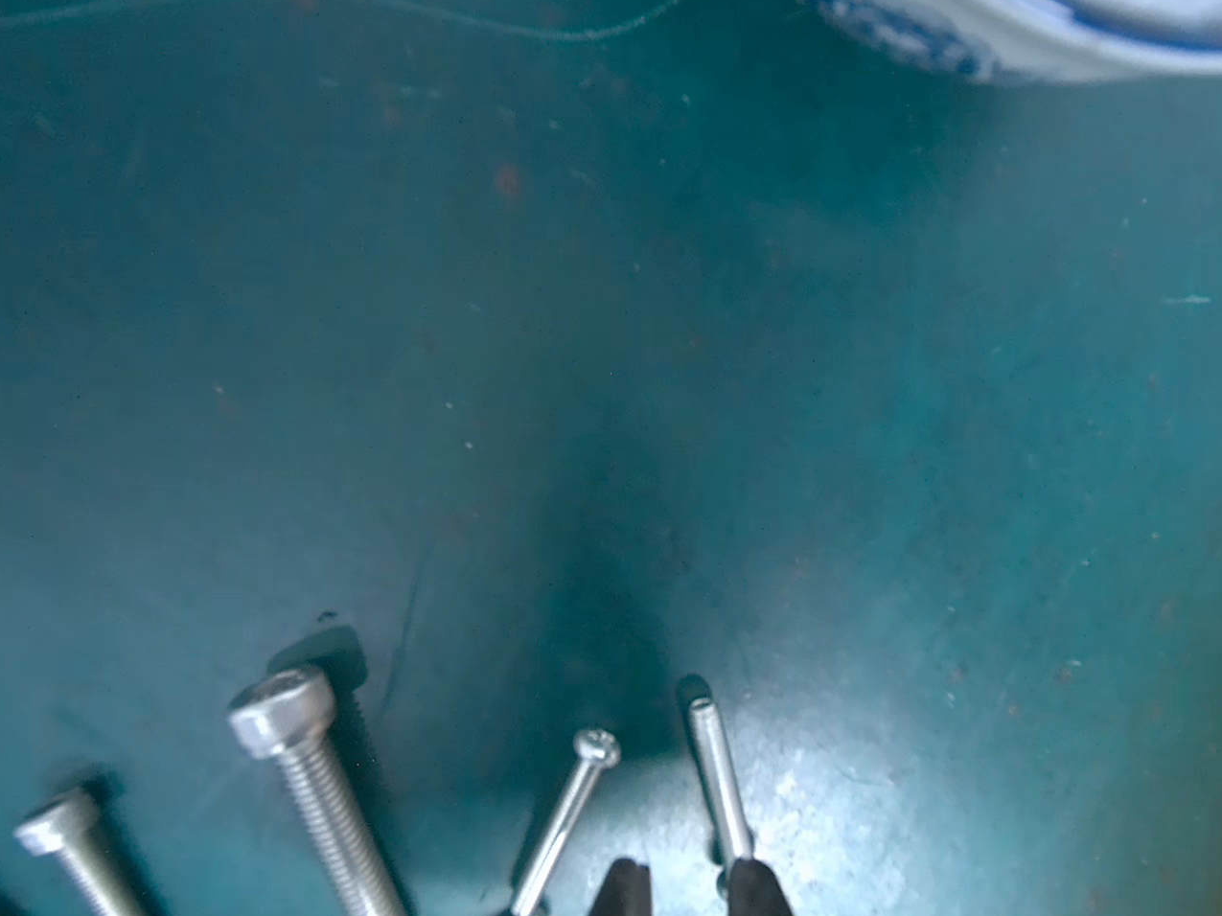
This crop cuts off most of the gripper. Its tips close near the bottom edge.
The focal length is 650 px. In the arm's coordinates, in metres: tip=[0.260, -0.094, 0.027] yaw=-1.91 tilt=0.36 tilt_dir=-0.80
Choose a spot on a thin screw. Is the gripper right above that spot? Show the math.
Thin screw: pixel (719, 776)
Going straight down, the gripper lands at: (676, 825)
Offset right in the image ~ 0.007 m
Offset up in the image ~ 0.009 m
Image right, in the arm's axes = (cos(yaw), sin(yaw)) = (cos(-1.91), sin(-1.91)) = (-0.333, -0.943)
Image up, in the arm's axes = (-sin(yaw), cos(yaw)) = (0.943, -0.333)
Move = offset right * image right + offset up * image up = 0.007 * (-0.333, -0.943) + 0.009 * (0.943, -0.333) = (0.006, -0.010) m
Goal = tip + move = (0.260, -0.094) + (0.006, -0.010) = (0.266, -0.104) m
Length of the move = sqrt(0.006**2 + (-0.010)**2) = 0.012 m
Lined up (within 0.02 m)? 0.012 < 0.02, so yes
